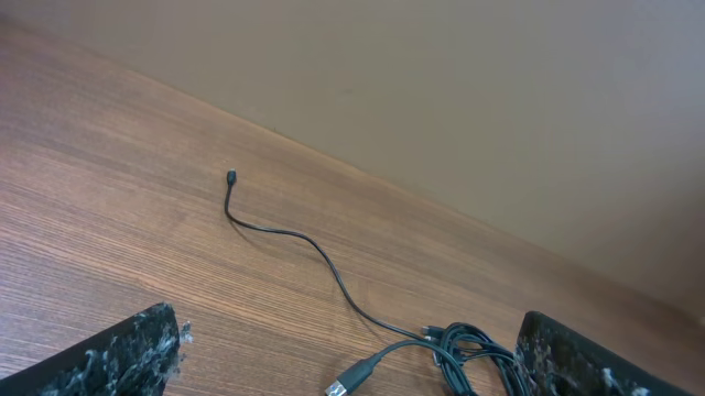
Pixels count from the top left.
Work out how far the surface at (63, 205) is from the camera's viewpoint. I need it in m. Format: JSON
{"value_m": 0.294}
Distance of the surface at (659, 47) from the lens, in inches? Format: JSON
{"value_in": 21.1}
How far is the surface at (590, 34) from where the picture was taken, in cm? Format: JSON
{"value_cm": 52.6}
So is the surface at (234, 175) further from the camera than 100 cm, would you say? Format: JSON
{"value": false}
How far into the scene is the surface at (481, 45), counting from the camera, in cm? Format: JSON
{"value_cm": 53.6}
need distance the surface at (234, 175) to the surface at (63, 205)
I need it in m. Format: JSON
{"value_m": 0.175}
